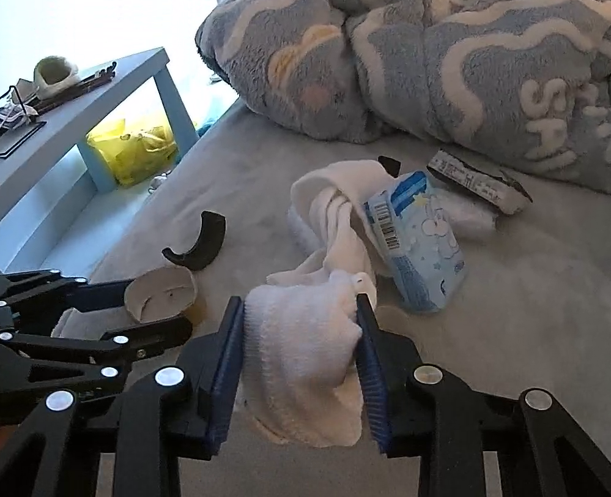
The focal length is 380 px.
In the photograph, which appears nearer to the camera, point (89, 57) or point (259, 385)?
point (259, 385)

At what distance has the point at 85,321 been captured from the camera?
0.780ft

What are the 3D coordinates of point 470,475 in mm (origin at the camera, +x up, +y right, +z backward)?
(-41, 29, -52)

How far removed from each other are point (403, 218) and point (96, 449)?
0.585 ft

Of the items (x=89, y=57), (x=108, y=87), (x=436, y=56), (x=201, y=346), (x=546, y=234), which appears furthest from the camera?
(x=89, y=57)

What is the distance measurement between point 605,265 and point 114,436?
29.6 centimetres

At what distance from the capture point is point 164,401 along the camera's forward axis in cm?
7.4

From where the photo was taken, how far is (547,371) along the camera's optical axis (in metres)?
0.166

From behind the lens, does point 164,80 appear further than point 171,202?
Yes

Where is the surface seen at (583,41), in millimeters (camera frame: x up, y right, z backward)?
(174, 251, -227)

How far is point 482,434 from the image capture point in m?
0.067

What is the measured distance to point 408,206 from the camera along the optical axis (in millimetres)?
205

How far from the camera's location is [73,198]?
3.784ft

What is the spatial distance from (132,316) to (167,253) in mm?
52

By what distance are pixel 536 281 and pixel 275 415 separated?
0.193 metres

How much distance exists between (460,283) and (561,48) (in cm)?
22.2

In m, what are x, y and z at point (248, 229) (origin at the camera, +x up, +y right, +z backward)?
(0.014, -0.043, -0.281)

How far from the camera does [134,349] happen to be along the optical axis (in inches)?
6.73

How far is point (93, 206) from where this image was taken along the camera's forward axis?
1197 mm

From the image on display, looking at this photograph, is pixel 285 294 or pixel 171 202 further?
pixel 171 202

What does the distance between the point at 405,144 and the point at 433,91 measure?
0.245ft

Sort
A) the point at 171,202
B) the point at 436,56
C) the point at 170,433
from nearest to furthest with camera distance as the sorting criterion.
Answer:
the point at 170,433
the point at 436,56
the point at 171,202

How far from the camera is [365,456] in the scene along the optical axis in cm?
15.7
